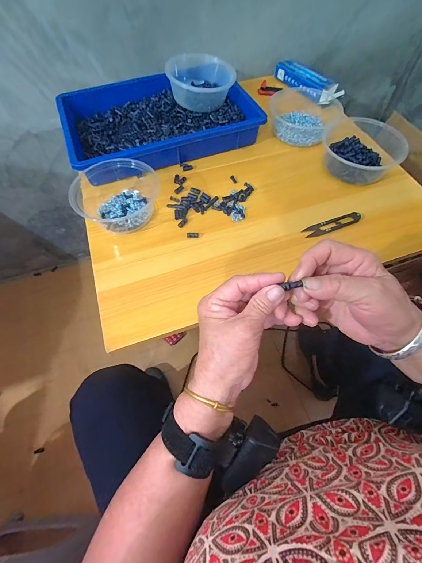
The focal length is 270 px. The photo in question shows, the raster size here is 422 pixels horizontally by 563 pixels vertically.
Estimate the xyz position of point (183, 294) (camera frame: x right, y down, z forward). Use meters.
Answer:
(-0.041, 0.018, 0.402)

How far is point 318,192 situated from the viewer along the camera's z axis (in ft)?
1.704

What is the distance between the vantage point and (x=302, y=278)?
9.21 inches

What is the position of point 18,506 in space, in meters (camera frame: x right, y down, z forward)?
(-0.498, 0.584, 0.710)

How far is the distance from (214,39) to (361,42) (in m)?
0.431

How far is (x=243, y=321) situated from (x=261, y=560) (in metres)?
0.149

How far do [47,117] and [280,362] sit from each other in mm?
894

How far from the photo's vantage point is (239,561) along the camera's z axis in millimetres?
166

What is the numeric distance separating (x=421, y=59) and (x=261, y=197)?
76.5 cm

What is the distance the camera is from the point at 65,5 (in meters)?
0.518

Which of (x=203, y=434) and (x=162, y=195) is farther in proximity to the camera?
(x=162, y=195)

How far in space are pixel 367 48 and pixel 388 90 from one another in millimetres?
175

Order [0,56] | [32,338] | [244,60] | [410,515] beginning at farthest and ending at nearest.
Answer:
1. [32,338]
2. [244,60]
3. [0,56]
4. [410,515]

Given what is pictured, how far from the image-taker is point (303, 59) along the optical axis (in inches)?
28.73

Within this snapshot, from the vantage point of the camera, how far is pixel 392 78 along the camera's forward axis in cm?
84.5

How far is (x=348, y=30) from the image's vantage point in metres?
0.710

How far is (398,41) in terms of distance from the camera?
0.772 metres

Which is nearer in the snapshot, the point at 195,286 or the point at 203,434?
the point at 203,434

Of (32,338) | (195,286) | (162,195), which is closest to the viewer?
(195,286)

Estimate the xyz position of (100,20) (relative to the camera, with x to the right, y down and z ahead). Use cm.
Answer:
(-22.0, -52.1, 54.7)

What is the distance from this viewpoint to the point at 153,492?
22.3 centimetres

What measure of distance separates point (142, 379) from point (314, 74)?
2.536ft

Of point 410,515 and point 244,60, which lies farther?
point 244,60
